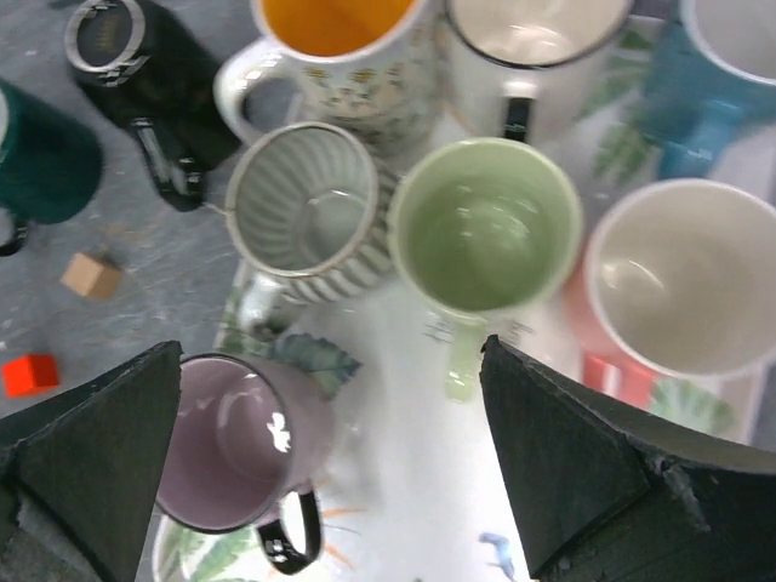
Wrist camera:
Input: A robot computes the horizontal offset from the green mug at (486,217) to the wooden block at (93,275) in image pixels, with x increasing rightward. Is that offset negative or positive?
Output: negative
Input: If the green mug at (486,217) and the blue mug at (754,55) were packed into a tray keeping their left-to-right order from the photo, which end would the green mug at (486,217) go in, left or right?
Output: left
Input: Hit the blue mug at (754,55) from its right side, as seen in the image: would it move toward the picture's middle?
Output: yes
Input: If the camera were focused on the wooden block at (93,275), would switching to the blue mug at (754,55) mean focusing farther away?
Output: no
